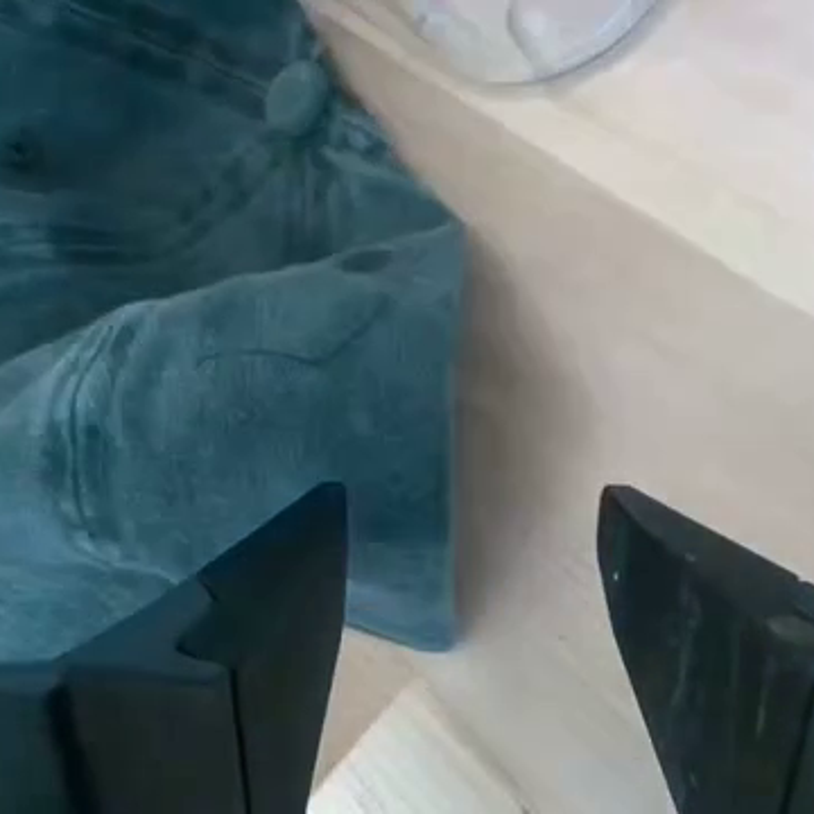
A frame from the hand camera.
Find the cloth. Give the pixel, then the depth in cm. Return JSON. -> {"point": [100, 408], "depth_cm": 12}
